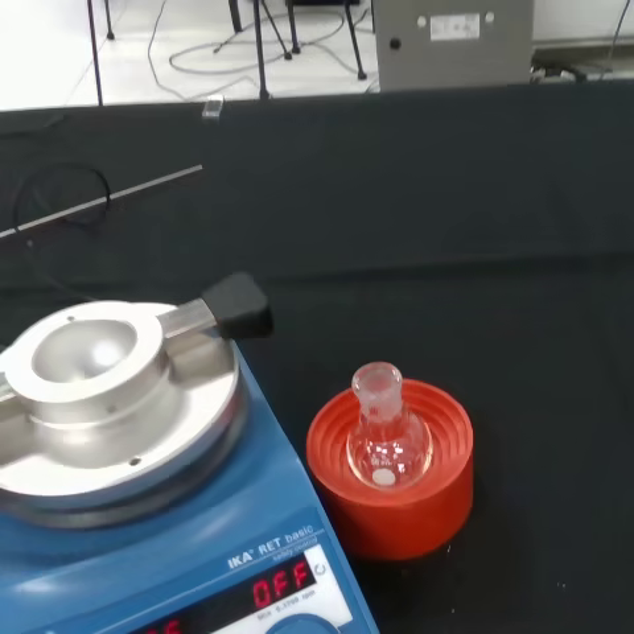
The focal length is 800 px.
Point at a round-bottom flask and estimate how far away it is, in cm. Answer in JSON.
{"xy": [386, 435], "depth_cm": 43.7}
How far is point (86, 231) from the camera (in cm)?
71.1
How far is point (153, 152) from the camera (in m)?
0.815
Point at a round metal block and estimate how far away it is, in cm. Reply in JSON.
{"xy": [106, 395], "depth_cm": 39.3}
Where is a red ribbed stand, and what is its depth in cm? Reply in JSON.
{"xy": [403, 523], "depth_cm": 43.0}
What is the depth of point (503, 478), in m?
0.490
